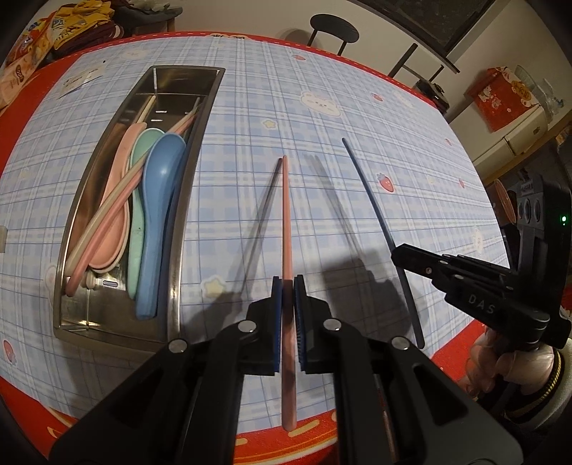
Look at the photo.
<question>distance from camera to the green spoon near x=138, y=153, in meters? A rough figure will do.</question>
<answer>0.15 metres</answer>
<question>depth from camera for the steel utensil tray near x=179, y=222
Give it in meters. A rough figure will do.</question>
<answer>0.13 metres</answer>
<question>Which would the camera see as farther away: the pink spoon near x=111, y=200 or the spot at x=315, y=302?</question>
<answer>the pink spoon near x=111, y=200</answer>
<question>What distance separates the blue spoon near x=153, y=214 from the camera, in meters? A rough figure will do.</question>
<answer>0.14 metres</answer>
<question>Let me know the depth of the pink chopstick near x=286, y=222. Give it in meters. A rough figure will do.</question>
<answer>0.15 metres</answer>
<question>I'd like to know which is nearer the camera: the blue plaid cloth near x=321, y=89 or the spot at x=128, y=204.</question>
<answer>the spot at x=128, y=204</answer>
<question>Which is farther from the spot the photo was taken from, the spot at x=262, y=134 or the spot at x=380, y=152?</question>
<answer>the spot at x=380, y=152</answer>
